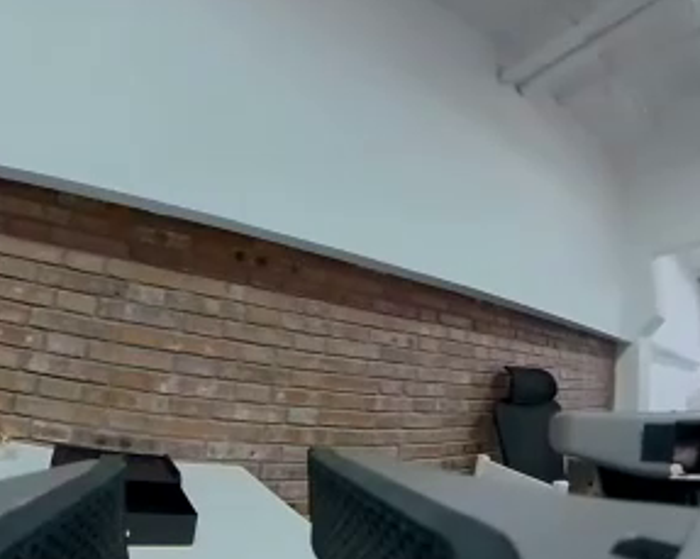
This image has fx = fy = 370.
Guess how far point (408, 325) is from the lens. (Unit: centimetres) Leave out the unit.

143.5

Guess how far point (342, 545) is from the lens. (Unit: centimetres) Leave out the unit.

9.9

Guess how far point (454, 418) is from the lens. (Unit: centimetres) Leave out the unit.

152.3

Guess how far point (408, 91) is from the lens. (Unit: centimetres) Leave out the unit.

149.0

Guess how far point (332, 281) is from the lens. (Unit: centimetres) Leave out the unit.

125.6

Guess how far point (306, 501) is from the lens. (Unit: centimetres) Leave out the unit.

107.6

